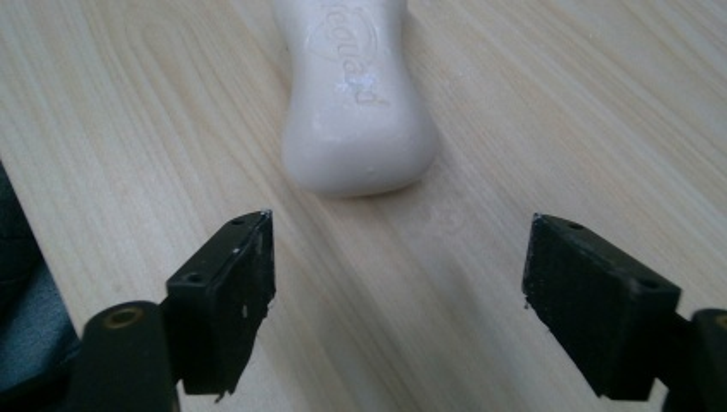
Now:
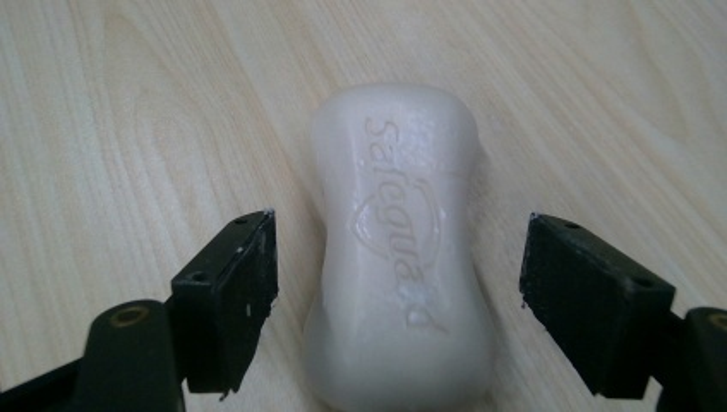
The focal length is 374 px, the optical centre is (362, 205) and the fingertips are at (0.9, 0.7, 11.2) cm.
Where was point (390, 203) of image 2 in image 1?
[336, 26]
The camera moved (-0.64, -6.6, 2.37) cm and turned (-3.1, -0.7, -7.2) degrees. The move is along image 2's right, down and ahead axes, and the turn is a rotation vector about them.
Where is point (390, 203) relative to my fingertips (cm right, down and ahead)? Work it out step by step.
In image 1: (336, 26)
Lens distortion: small
Without the rotation = (336, 26) rotated by (3.1, 0.7, 7.2) degrees = (364, -1)
Disparity in y = -1 − 203 = -204 px
Pixels from centre = -1 − 205 = -206 px
Depth = (focal length × move down − pixels from centre × move ahead) ÷ disparity = (374 × (-6.6) − (-206) × 2.37) ÷ (-204) = (-2468.4 − (-488.22)) ÷ (-204) = -1980.18 ÷ (-204) = 9.7 cm
Right of the camera = (x − centre x) × depth ÷ focal length = (390 − 362) × 9.7 ÷ 374 = 0.7 cm
Down from the camera = (y − centre y) × depth ÷ focal length = (203 − 205) × 9.7 ÷ 374 = -0.1 cm
From the fingertips = (right, down, depth) − fingertips = (0.7, -0.1, 9.7) − (0.9, 0.7, 11.2) = (-0.2, -0.8, -1.5) cm
Between the fingers? maybe
